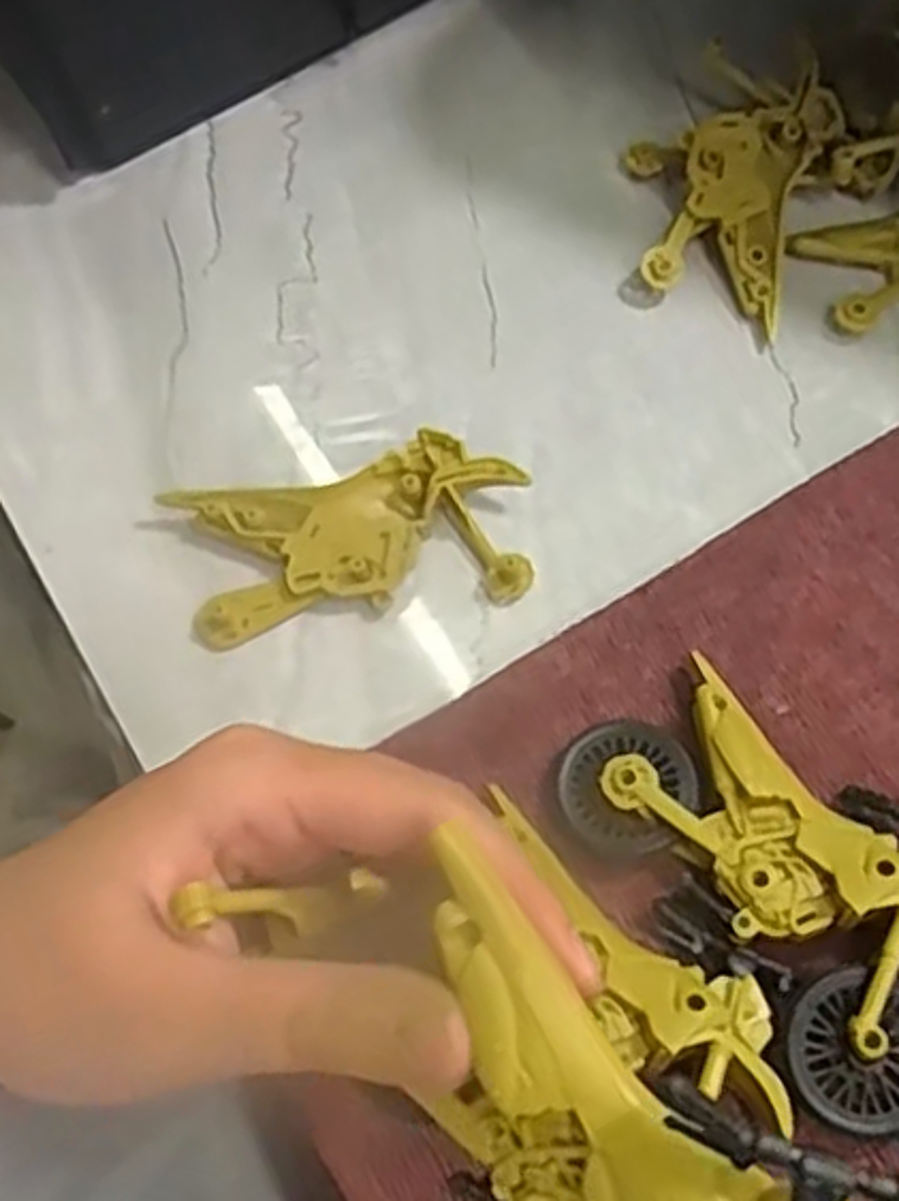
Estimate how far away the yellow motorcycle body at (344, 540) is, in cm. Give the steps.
Opposite edges: (193, 626), (534, 571)
True size ~ 10.2 cm
Size in the image = sqrt((534 - 193)**2 + (626 - 571)**2) = 345 px
Focal length ~ 1220 px
Distance = focal length * true size / size in the image = 1220 * 10.2 / 345 = 36.1 cm
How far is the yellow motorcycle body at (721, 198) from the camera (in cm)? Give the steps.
Opposite edges: (731, 63), (651, 297)
True size ~ 8.2 cm
Size in the image = sqrt((731 - 651)**2 + (297 - 63)**2) = 247 px
Distance = focal length * true size / size in the image = 1220 * 8.2 / 247 = 40.5 cm
